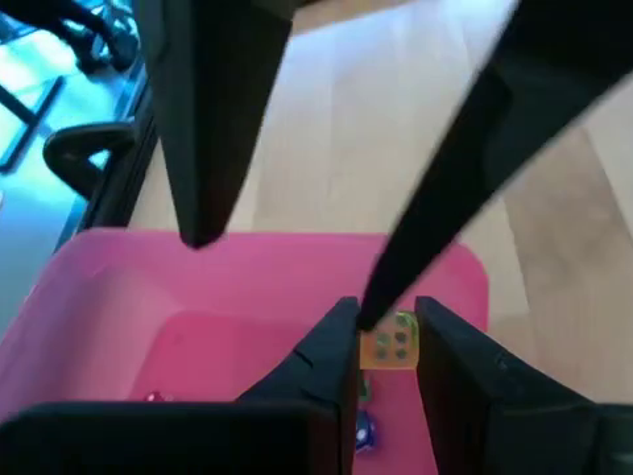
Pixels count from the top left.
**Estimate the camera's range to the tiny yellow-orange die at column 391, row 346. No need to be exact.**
approximately 0.10 metres

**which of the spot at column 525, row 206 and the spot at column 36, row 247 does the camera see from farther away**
the spot at column 36, row 247

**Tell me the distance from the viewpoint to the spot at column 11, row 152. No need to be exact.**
approximately 2.24 metres

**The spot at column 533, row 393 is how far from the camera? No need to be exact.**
approximately 0.06 metres

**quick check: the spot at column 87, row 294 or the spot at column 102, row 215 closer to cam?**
the spot at column 87, row 294

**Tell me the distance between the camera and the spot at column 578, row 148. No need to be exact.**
approximately 0.21 metres

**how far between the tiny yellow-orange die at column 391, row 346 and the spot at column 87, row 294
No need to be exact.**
approximately 0.17 metres

